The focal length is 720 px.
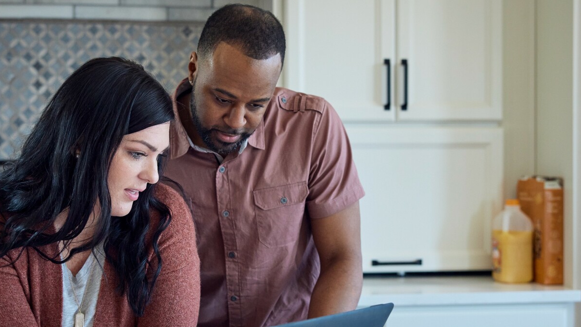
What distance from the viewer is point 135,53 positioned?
2.74m

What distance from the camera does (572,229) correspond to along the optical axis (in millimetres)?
2387

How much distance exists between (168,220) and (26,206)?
0.27 m

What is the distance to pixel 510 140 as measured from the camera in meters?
2.63

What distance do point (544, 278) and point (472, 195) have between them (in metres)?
0.35

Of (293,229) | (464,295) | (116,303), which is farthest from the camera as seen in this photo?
(464,295)

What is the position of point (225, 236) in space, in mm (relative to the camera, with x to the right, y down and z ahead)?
(-153, 172, 1695)

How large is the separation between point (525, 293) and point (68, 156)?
164 cm

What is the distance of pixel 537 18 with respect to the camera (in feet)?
8.48

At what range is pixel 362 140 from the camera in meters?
2.48

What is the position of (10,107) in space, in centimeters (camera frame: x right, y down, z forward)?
(-106, -21, 267)

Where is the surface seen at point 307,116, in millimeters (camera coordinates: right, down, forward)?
(40, -114, 1757)

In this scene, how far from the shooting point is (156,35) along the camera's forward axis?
2741 millimetres

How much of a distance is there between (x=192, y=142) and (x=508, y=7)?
4.76 ft

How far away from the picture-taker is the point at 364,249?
2.52 m

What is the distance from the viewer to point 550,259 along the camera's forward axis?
2459mm

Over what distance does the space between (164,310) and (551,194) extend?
1.56 m

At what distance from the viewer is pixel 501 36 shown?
101 inches

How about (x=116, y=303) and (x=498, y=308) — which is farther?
(x=498, y=308)

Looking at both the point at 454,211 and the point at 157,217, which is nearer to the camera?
the point at 157,217

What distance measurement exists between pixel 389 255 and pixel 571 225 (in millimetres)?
588

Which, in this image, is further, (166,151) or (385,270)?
(385,270)

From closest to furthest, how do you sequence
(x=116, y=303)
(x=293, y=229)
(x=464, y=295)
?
1. (x=116, y=303)
2. (x=293, y=229)
3. (x=464, y=295)
